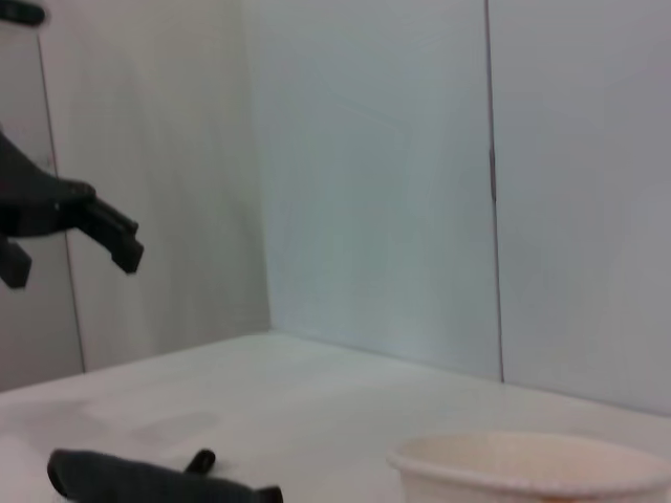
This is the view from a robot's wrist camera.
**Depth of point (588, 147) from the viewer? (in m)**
Approximately 0.497 metres

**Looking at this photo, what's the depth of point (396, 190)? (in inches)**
Approximately 26.0 inches

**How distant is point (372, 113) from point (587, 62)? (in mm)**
Approximately 242 millimetres

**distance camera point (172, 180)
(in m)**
Approximately 1.095 metres

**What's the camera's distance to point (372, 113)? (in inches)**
Approximately 26.6 inches

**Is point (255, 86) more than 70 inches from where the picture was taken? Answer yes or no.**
No

